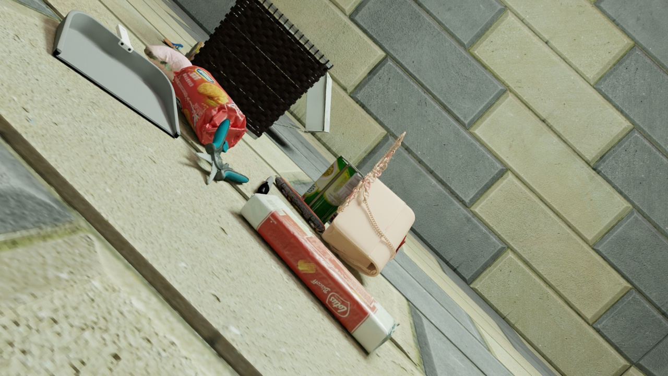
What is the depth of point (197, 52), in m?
1.252
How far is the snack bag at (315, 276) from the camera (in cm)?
56.7
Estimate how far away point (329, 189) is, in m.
0.837
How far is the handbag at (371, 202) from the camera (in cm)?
77.0
